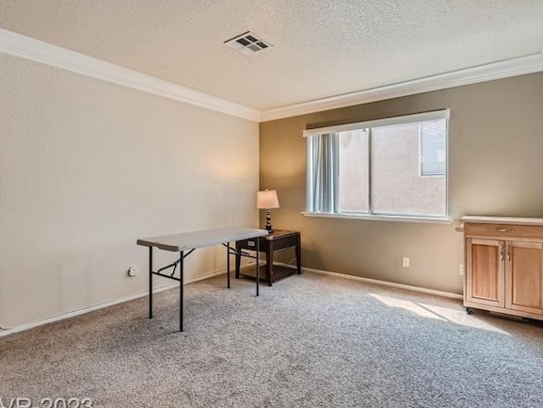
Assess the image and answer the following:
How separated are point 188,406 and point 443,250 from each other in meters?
3.08

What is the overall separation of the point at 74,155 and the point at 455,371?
3685 millimetres

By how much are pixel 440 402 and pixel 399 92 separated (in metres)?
3.28

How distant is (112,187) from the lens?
3.37 m

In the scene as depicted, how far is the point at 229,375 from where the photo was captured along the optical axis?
207 centimetres

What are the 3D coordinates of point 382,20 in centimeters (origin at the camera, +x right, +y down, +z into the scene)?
(85, -141, 230)

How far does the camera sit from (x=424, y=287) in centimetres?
367

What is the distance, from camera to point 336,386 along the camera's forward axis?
192 cm

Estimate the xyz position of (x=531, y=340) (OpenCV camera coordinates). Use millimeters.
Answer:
(2108, 1106, 2447)

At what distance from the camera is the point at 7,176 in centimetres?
267

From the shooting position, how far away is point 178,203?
401cm

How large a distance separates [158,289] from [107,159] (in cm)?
163

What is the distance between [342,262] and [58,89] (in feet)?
12.5

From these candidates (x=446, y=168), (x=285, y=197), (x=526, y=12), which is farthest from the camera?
(x=285, y=197)

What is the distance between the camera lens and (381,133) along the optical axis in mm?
4059

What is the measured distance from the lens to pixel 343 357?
7.43 feet

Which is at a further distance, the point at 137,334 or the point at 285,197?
the point at 285,197

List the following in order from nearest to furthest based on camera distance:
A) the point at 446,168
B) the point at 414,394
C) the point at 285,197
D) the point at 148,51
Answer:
the point at 414,394 < the point at 148,51 < the point at 446,168 < the point at 285,197

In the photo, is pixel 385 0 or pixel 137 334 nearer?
pixel 385 0

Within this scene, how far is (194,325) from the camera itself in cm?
284

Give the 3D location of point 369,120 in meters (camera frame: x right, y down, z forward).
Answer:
(1.31, -1.12, 4.04)

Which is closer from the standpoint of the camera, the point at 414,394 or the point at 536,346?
the point at 414,394

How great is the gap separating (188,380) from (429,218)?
3048mm
